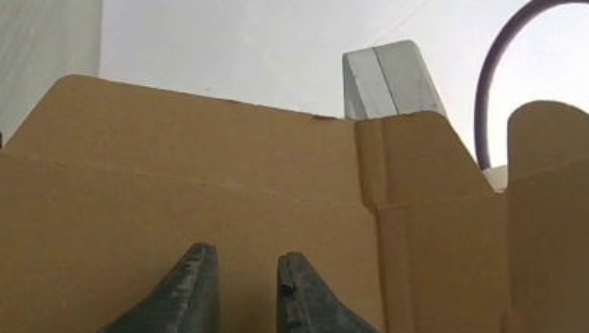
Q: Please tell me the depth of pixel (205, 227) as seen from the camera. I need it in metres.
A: 0.156
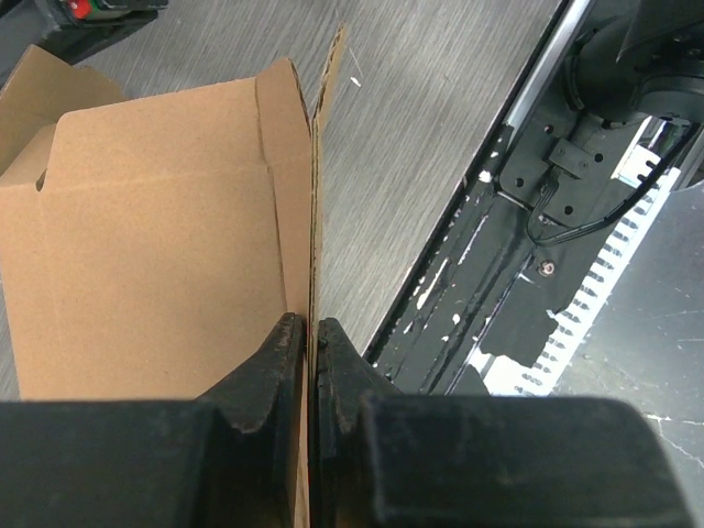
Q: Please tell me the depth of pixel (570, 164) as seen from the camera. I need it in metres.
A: 0.329
